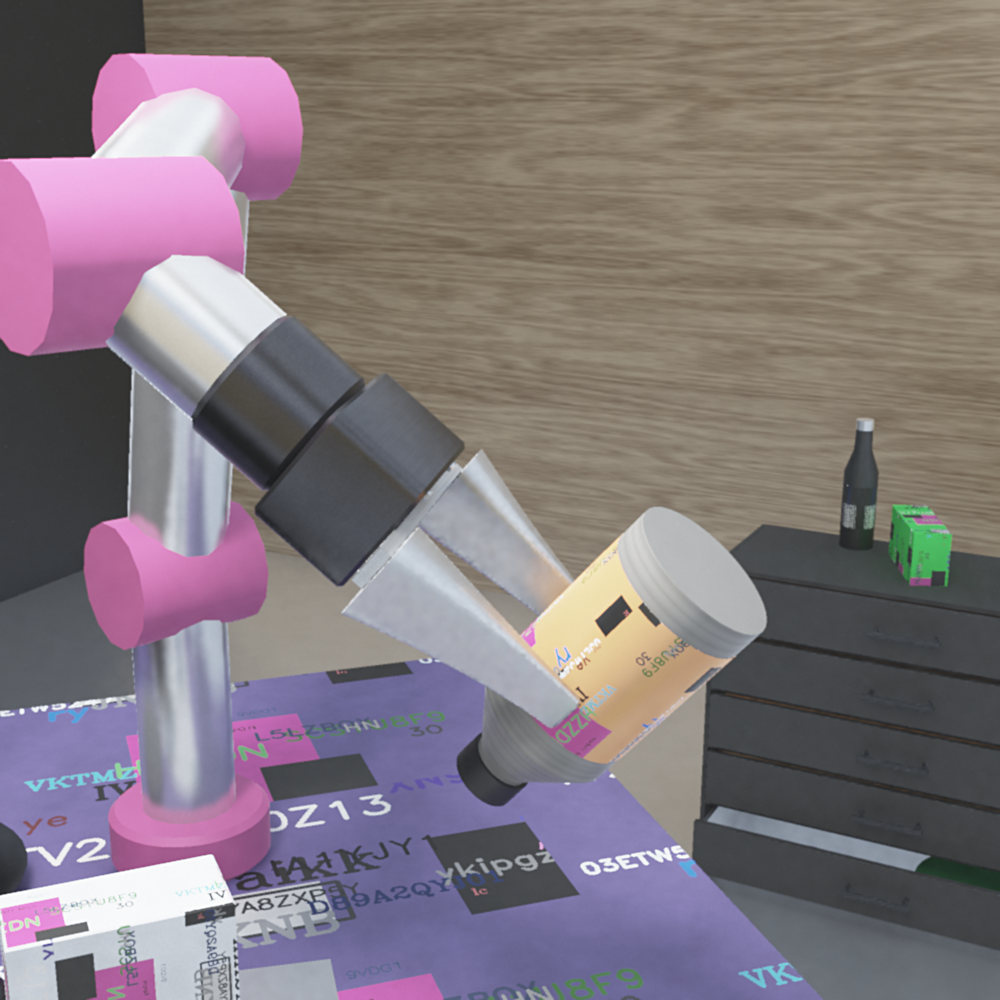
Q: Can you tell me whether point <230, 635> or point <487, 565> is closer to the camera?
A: Point <487, 565>.
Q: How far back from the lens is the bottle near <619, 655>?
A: 0.55 meters.
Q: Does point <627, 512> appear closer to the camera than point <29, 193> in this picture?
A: No.
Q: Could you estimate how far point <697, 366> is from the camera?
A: 3.56 meters.
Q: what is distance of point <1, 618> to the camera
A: 3.77 meters.
